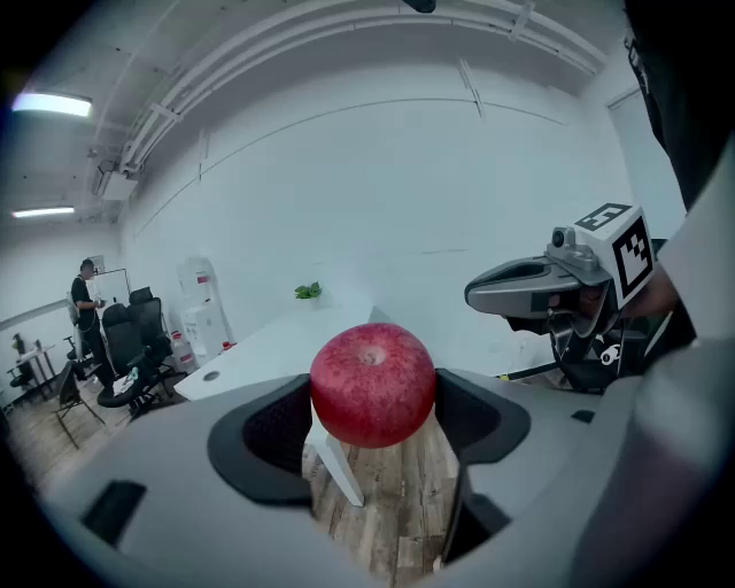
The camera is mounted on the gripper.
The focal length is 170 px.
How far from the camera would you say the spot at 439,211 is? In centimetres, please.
99 cm
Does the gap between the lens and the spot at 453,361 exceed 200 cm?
No
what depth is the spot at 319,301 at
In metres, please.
1.20 m
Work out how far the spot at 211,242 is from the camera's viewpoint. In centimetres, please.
124 cm
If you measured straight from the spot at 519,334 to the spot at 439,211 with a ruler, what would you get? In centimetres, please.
115 cm
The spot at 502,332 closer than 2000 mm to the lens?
Yes
